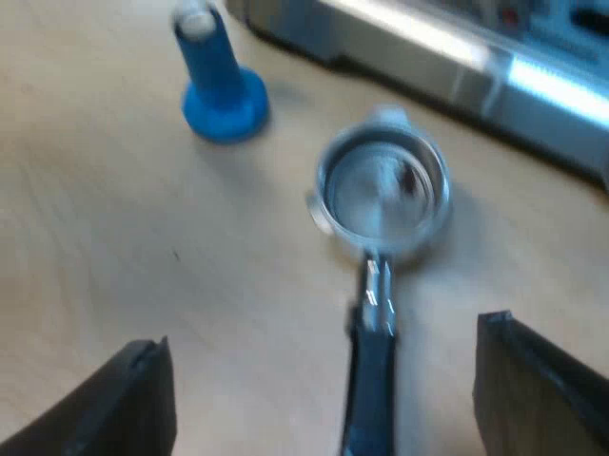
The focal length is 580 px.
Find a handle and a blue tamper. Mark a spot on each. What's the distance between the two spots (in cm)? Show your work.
Handle: at (368, 417), depth ~ 25.1 cm
Blue tamper: at (225, 106), depth ~ 32.7 cm
Difference across the image ~ 16.8 cm
Depth difference = 32.7 - 25.1 = 7.6 cm
Straight-line distance = sqrt(difference across the image**2 + depth difference**2) = sqrt(16.8**2 + 7.6**2) = 18.4 cm
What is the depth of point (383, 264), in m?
0.269
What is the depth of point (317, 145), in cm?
34.0
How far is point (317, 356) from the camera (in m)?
0.293
